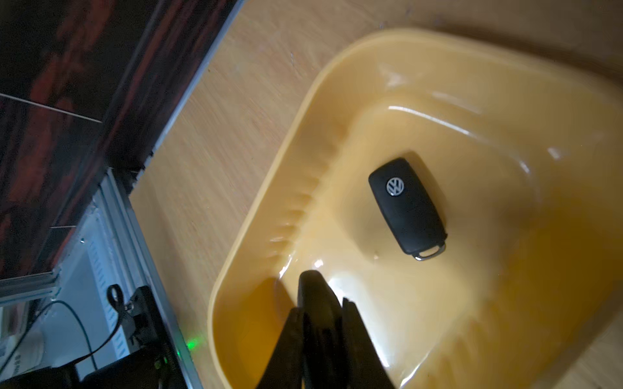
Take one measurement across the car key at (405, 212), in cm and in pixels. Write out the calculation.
Actual span ~ 3.3 cm
Endpoints: (387, 222), (430, 199)
Span in pixels = sqrt((430 - 387)**2 + (222 - 199)**2) = 49 px
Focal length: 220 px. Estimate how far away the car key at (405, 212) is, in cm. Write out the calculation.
Depth = focal length * actual span / span in pixels = 220 * 3.3 / 49 = 14.8 cm
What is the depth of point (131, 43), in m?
0.295
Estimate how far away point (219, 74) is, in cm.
28.3
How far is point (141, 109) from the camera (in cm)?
35.6
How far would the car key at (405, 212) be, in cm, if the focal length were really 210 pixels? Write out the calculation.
Depth = focal length * actual span / span in pixels = 210 * 3.3 / 49 = 14.1 cm
